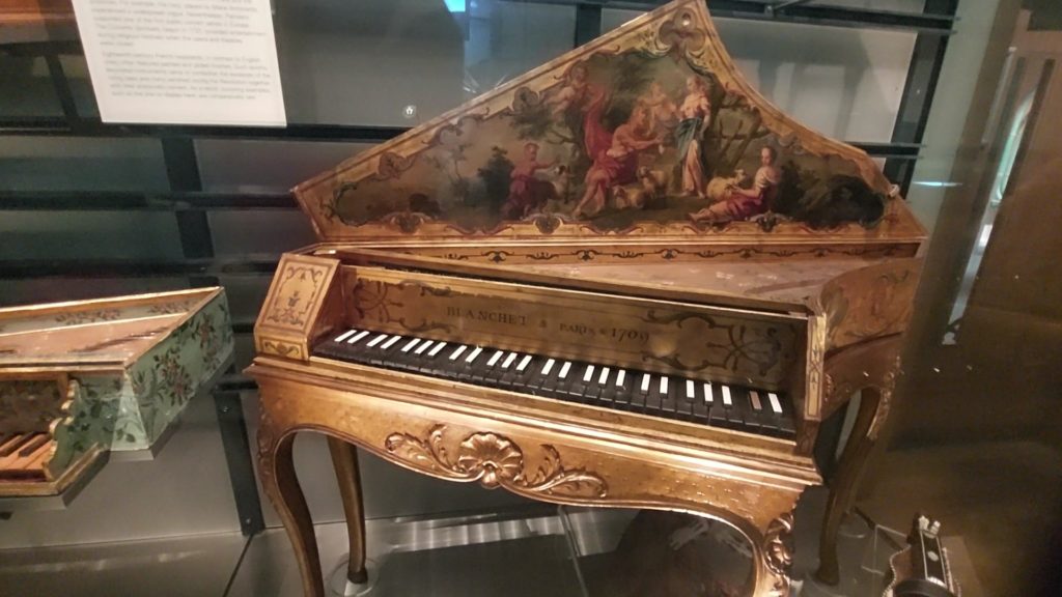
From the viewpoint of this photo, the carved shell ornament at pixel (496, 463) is 99 cm away.
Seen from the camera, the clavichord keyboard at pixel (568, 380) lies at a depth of 101 cm.
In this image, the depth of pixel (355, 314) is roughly 115 cm.
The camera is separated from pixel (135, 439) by 110 cm.
